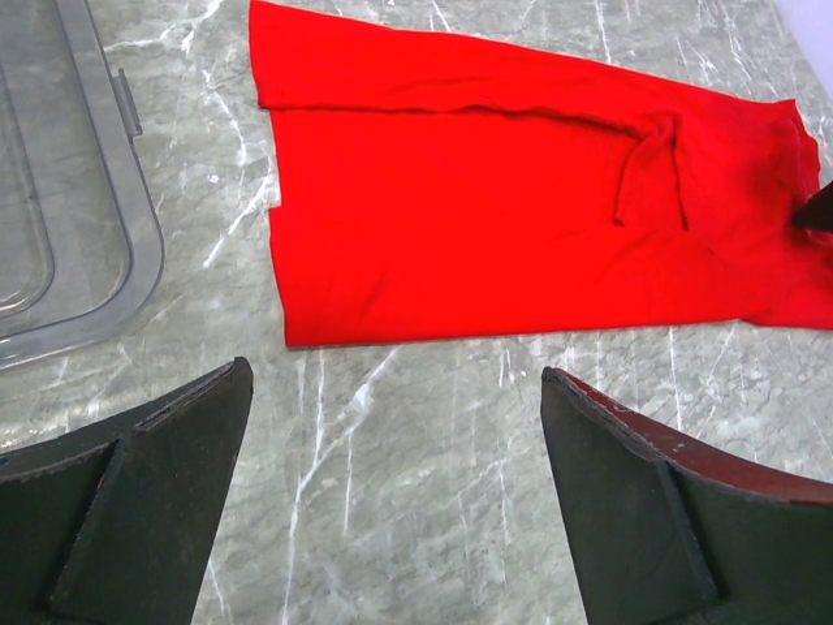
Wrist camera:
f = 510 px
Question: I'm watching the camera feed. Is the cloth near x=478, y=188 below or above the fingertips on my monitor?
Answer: above

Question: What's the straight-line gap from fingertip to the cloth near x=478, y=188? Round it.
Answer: 12 inches

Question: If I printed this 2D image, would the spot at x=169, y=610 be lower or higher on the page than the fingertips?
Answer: lower

